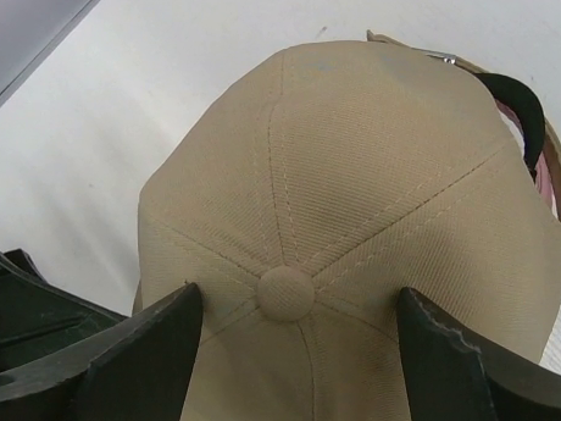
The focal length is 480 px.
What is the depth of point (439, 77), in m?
0.165
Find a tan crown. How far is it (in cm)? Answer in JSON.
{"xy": [343, 188], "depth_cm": 13.5}
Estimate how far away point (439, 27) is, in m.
0.419
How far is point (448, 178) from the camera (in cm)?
13.7
